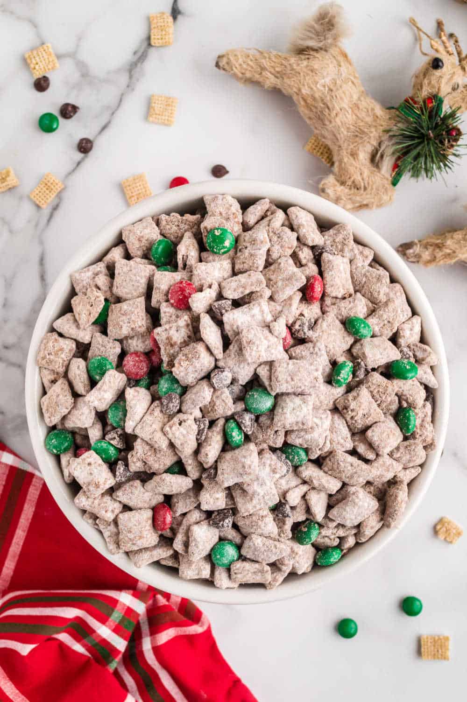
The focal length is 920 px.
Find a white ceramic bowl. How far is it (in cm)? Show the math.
Pixel: (191, 204)
Edges: (212, 601), (244, 183)
Span in pixels = sqrt((244 - 212)^2 + (601 - 183)^2) = 419 px
Actual span: about 22.1 cm
Depth = focal length * actual span / span in pixels = 920 * 22.1 / 419 = 48.5 cm
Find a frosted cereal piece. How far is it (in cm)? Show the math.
Pixel: (173, 339)
Edges: (164, 364), (187, 317)
Span in pixels = sqrt((187 - 164)^2 + (364 - 317)^2) = 52 px
Actual span: about 2.6 cm
Depth = focal length * actual span / span in pixels = 920 * 2.6 / 52 = 46.0 cm
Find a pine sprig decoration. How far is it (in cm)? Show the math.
Pixel: (425, 139)
Edges: (415, 178), (435, 95)
Span in pixels = sqrt((435 - 415)^2 + (178 - 95)^2) = 85 px
Actual span: about 4.9 cm
Depth = focal length * actual span / span in pixels = 920 * 4.9 / 85 = 53.0 cm
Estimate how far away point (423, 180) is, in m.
0.577
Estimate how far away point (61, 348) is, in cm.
46.9
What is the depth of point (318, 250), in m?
0.477
